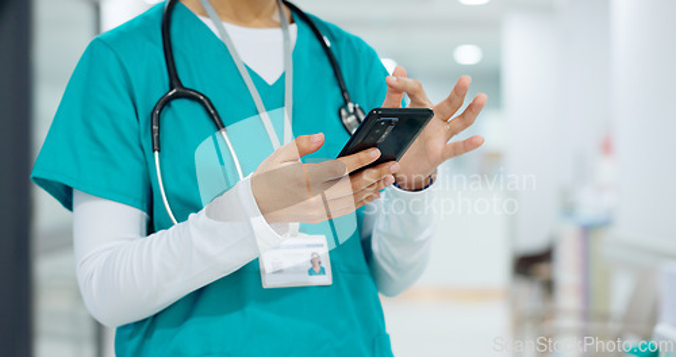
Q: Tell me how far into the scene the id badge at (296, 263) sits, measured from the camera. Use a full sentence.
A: The estimated depth of the id badge at (296, 263) from the camera is 113.9 cm.
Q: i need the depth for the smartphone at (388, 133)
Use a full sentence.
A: The distance between the lens and the smartphone at (388, 133) is 100.6 cm.
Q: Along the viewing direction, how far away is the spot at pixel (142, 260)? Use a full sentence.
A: The image puts the spot at pixel (142, 260) at a depth of 101.3 cm.
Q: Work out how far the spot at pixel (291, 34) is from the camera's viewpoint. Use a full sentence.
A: As far as I can tell, the spot at pixel (291, 34) is 128.2 cm from the camera.
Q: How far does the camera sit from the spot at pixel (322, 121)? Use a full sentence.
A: From the viewpoint of this photo, the spot at pixel (322, 121) is 121.1 cm away.
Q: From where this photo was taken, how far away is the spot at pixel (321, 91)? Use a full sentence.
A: The range from the camera to the spot at pixel (321, 91) is 124.2 cm.
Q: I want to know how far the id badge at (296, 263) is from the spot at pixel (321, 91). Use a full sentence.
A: Measured in 3D, the distance from the id badge at (296, 263) to the spot at pixel (321, 91) is 26.8 cm.
